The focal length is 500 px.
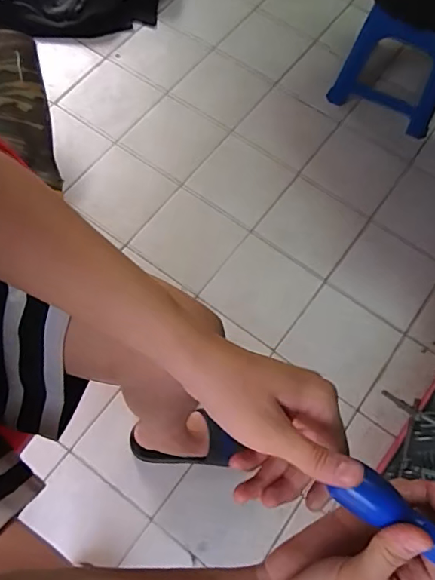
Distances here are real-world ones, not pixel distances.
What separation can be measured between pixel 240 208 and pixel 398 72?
22.87 inches

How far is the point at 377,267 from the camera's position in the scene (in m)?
1.148

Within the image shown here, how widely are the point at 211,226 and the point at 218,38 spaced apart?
57.2 centimetres

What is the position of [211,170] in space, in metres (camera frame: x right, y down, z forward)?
(-0.017, -0.281, 1.208)

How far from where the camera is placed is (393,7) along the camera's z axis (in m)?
1.075

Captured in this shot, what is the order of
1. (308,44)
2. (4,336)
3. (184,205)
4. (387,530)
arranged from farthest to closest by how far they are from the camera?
(308,44) > (184,205) > (4,336) > (387,530)

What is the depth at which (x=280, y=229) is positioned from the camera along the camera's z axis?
3.780 feet

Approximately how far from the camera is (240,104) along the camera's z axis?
1289mm

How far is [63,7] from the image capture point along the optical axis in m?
1.347

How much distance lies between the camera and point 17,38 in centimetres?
106.3

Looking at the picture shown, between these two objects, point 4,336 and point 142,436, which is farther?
point 142,436

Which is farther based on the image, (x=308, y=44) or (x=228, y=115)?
(x=308, y=44)

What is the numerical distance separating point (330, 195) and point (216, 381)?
98.0 centimetres

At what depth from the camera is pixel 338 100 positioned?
1305 millimetres

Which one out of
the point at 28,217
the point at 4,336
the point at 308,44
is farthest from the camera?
the point at 308,44

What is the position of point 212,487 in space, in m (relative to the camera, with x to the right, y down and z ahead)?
(-0.010, 0.361, 0.906)

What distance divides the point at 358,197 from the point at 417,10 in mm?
388

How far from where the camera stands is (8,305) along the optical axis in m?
0.475

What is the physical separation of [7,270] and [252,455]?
0.221m

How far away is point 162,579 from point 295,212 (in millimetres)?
940

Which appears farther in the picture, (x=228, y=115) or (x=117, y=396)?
(x=228, y=115)

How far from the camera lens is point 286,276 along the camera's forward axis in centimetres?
112.2

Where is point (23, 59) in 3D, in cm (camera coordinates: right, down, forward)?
(-41.6, -49.0, 107.8)
